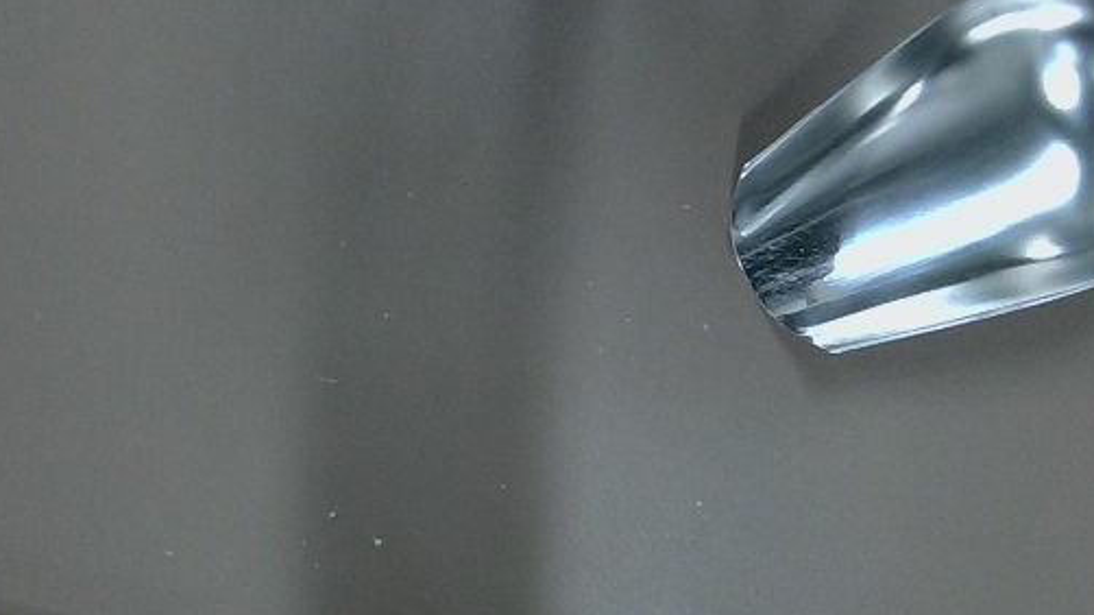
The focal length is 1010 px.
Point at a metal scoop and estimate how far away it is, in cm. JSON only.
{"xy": [1027, 149], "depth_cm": 32.2}
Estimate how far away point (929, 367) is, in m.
0.353
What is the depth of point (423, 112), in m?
0.363
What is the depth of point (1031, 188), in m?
0.323
